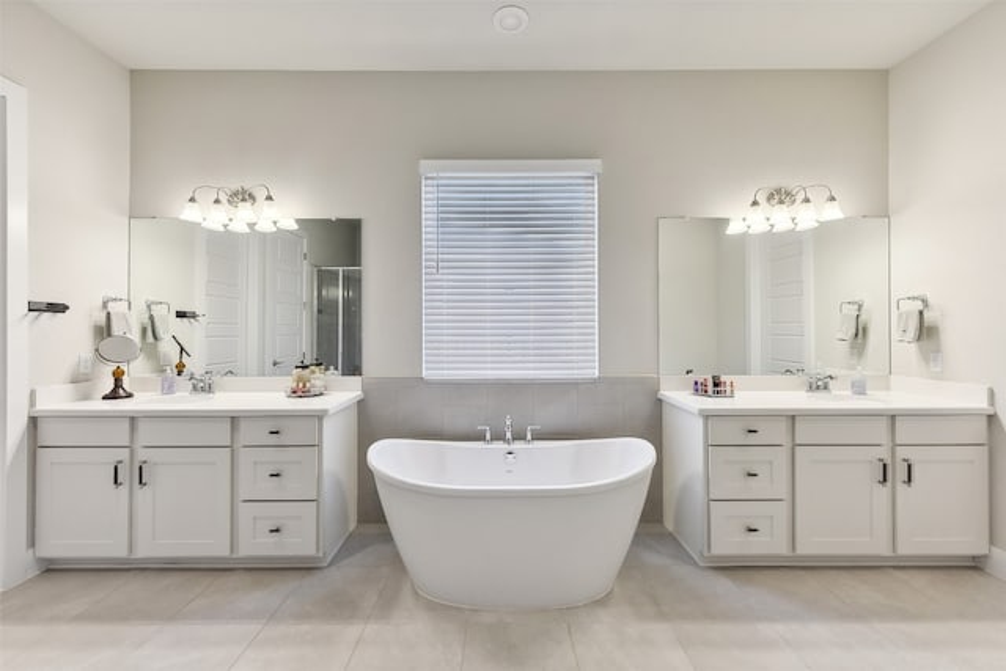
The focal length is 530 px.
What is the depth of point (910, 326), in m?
2.760
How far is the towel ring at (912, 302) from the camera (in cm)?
278.4
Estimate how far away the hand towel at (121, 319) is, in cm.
278.1
